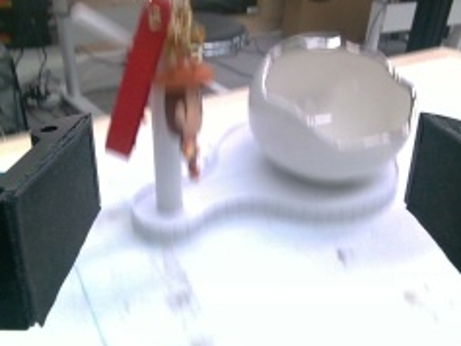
**Question:** Toward the white bowl at pixel (333, 107): does the small brown charm go closer to the camera or farther from the camera?
**Answer:** farther

**Question:** which direction does the small brown charm need to be dragged to reach the white bowl at pixel (333, 107), right or left?
**Answer:** right

**Question:** which way does the red tag need to move to get to the white bowl at pixel (333, 107)? left or right?
**Answer:** right

**Question:** Answer farther or closer: relative to the camera, which way must the red tag move to reach the white bowl at pixel (333, 107)?
**Answer:** farther

**Question:** So the gripper opens to 20 centimeters. Is the white bowl at pixel (333, 107) too wide for it?
**Answer:** no

